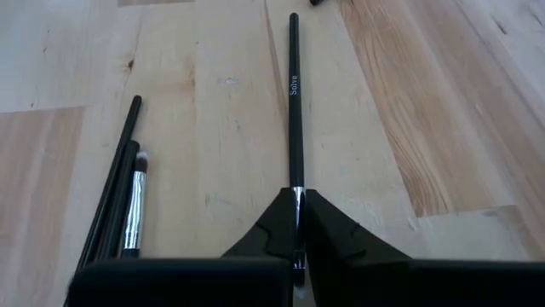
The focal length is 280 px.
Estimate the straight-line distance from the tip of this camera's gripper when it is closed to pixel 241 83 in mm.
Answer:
53

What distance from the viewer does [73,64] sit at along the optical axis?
0.372 feet

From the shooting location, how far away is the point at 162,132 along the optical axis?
0.339ft

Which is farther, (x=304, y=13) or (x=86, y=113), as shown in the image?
(x=304, y=13)

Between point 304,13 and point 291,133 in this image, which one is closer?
point 291,133

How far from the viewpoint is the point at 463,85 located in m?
0.12

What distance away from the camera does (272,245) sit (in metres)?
0.06

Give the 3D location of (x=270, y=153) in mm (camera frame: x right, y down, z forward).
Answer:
(-1, 0, 102)

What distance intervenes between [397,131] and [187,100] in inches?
3.28

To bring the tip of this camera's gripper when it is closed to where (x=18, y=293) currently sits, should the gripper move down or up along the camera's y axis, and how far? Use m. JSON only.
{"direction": "down", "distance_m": 0.022}

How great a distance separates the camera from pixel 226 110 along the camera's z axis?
0.11m

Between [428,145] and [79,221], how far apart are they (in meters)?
0.13

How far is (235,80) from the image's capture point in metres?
0.11

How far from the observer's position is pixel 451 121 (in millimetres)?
112

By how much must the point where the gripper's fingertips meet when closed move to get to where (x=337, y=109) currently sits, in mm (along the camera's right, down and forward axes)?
(16, -37, 2)

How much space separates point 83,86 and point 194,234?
0.247ft

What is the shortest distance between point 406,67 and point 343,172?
0.196 ft

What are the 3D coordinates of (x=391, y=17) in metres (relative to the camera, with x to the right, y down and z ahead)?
(0.058, -0.067, 0.134)

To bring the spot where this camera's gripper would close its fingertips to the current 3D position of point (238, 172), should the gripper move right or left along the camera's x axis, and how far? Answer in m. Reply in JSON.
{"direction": "left", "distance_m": 0.023}

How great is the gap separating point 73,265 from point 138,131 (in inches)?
1.88

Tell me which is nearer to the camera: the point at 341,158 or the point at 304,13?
the point at 341,158

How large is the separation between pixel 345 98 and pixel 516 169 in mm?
70

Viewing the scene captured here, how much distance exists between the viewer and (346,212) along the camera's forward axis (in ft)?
0.31

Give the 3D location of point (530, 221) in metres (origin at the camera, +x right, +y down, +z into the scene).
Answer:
(0.091, 0.023, 0.097)

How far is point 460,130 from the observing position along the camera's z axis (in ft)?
0.36
